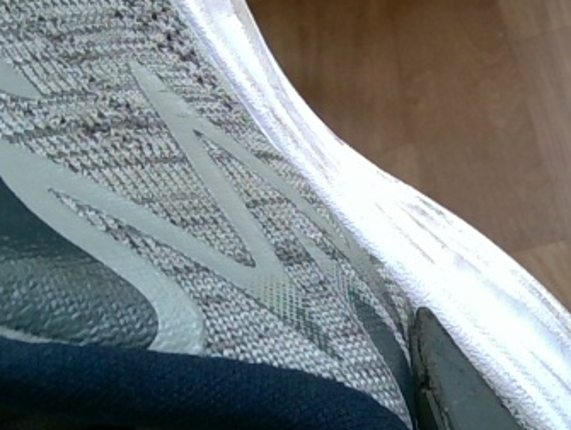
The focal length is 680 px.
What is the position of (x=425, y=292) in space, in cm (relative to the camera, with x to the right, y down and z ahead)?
(2.4, 1.3, 11.4)

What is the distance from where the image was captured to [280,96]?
14.7 centimetres

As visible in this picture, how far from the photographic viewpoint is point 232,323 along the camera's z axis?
2.82 inches

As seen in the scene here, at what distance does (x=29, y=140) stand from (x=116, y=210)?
18mm

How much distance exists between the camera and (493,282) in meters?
0.123

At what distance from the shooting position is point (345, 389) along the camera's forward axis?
69mm

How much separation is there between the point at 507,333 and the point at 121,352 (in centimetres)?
7.2

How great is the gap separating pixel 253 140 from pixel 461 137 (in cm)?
52.3

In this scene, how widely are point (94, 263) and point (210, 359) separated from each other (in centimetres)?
1.6

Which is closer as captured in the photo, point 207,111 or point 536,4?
point 207,111

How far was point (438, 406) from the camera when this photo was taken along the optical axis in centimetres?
7.5

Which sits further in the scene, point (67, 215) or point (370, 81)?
point (370, 81)

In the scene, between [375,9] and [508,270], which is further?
[375,9]

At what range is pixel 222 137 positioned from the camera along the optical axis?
4.15 inches

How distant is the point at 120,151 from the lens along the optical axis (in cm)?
9.2

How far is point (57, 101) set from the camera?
0.097 m

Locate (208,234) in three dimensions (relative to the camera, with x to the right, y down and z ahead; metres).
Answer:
(-0.009, 0.002, 0.082)

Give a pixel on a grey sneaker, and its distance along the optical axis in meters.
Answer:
[104, 87], 0.104 meters
